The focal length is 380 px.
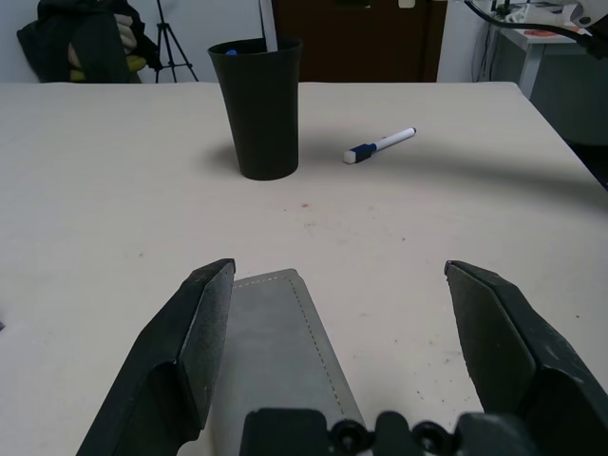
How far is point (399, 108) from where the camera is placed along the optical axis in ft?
1.671

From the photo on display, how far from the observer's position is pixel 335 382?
157 mm

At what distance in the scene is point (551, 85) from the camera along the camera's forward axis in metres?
1.461

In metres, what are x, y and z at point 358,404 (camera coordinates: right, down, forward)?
(0.025, 0.080, 0.172)

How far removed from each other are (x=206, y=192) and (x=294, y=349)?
0.219 metres

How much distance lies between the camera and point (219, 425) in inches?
5.75

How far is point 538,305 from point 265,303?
0.155 m

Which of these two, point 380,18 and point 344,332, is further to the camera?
point 380,18

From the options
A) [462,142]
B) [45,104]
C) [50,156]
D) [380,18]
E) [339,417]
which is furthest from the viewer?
[380,18]

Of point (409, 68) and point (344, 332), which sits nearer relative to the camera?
point (344, 332)

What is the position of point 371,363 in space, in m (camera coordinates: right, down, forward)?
(0.034, 0.067, 0.190)

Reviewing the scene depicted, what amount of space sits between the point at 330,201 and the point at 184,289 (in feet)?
0.765

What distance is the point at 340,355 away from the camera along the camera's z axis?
0.194 meters

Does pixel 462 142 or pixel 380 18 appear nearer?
pixel 462 142

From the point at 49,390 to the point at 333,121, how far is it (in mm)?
409

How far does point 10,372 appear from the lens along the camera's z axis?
0.650 ft

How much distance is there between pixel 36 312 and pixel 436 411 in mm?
242

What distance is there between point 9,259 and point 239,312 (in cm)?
21.5

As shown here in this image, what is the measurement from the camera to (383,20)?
171.5 cm

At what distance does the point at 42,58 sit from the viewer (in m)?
1.376

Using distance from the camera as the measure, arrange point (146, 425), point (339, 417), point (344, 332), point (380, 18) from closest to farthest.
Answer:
point (146, 425) → point (339, 417) → point (344, 332) → point (380, 18)

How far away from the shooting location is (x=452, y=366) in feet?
0.607

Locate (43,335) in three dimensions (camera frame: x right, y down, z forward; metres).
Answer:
(-0.154, 0.061, 0.218)
